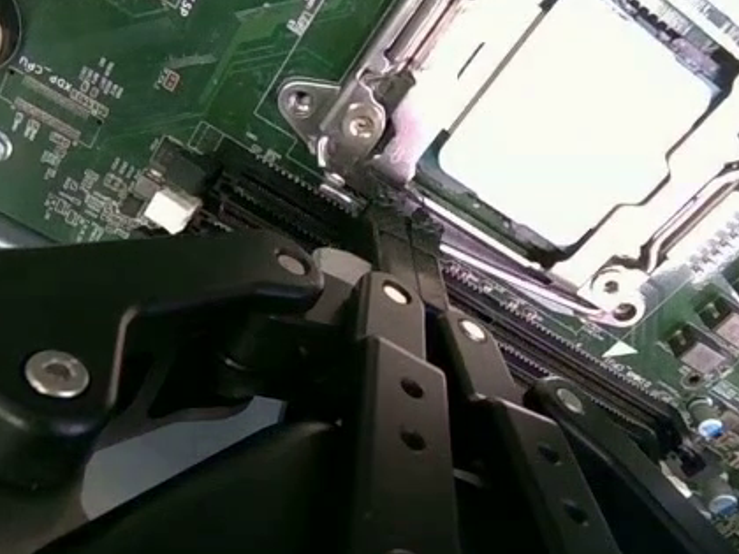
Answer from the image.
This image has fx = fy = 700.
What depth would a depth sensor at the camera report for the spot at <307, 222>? Roughly 6.2 inches from the viewpoint.
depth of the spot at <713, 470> I'd estimate 8.1 inches.
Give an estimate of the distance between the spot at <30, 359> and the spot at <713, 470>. Best guess: 7.7 inches.
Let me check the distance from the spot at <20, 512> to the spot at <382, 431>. Approximately 1.5 inches.
